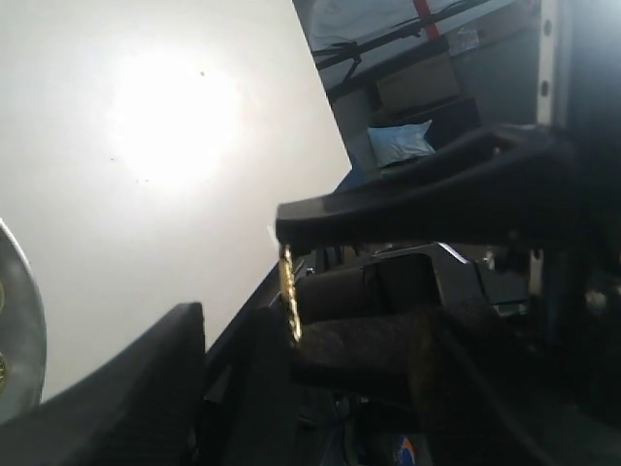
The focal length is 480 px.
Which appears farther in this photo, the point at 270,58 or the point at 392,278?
the point at 270,58

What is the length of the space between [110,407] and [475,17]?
2.22 meters

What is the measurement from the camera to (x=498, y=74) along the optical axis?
3258mm

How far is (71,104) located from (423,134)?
10.244 feet

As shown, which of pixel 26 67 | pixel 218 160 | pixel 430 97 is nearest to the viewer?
pixel 26 67

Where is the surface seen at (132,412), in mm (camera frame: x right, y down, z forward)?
(-27, 31, 73)

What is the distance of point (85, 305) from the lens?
12.59 inches

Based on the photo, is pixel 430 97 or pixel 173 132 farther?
pixel 430 97

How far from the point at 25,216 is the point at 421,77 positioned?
3.38 m

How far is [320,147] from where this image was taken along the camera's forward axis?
77.9 centimetres

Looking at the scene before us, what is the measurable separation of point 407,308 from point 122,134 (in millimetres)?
296

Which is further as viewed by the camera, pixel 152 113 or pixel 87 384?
pixel 152 113

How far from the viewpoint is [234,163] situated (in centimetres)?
53.0

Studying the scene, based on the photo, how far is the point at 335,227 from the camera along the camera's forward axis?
0.432 feet

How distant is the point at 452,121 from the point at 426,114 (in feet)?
0.62

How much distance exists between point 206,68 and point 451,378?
0.49 m

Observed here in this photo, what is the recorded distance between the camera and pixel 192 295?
1.359 ft

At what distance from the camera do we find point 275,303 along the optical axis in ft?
1.61

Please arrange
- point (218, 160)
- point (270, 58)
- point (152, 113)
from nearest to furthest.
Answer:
1. point (152, 113)
2. point (218, 160)
3. point (270, 58)

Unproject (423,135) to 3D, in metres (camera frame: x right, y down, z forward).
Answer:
(0.790, -0.522, 3.289)

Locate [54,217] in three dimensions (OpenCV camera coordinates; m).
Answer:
(-0.166, 0.004, 0.315)

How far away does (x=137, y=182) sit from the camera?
0.39m

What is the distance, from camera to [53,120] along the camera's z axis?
0.33 meters
